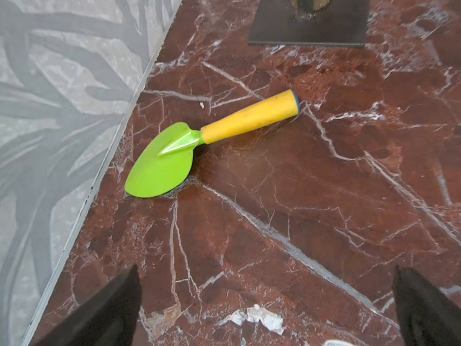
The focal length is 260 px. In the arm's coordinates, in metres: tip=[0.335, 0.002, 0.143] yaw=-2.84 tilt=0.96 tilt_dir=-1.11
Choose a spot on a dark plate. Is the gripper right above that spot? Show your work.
Dark plate: pixel (348, 6)
Going straight down, the gripper lands at: (302, 279)
Error right in the picture ≈ 0.076 m
Error up in the picture ≈ 0.275 m
Picture right, in the arm's axes = (cos(yaw), sin(yaw)) = (cos(-2.84), sin(-2.84)) = (-0.955, -0.297)
Picture up, in the arm's axes = (-sin(yaw), cos(yaw)) = (0.297, -0.955)
Move = error right * picture right + error up * picture up = 0.076 * (-0.955, -0.297) + 0.275 * (0.297, -0.955) = (0.009, -0.285) m
Goal = tip + move = (0.335, 0.002) + (0.009, -0.285) = (0.344, -0.283) m
Length of the move = sqrt(0.009^2 + (-0.285)^2) = 0.285 m
Lined up (within 0.02 m)? 0.285 >= 0.02, so no
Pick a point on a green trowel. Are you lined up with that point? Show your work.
Green trowel: pixel (210, 137)
Going straight down, the gripper lands at: (302, 279)
Error right in the picture ≈ -0.082 m
Error up in the picture ≈ 0.120 m
Picture right, in the arm's axes = (cos(yaw), sin(yaw)) = (cos(-2.84), sin(-2.84)) = (-0.955, -0.297)
Picture up, in the arm's axes = (-sin(yaw), cos(yaw)) = (0.297, -0.955)
Move = error right * picture right + error up * picture up = -0.082 * (-0.955, -0.297) + 0.120 * (0.297, -0.955) = (0.114, -0.090) m
Goal = tip + move = (0.335, 0.002) + (0.114, -0.090) = (0.449, -0.088) m
Length of the move = sqrt(0.114^2 + (-0.090)^2) = 0.145 m
Lined up (within 0.02 m)? 0.145 >= 0.02, so no
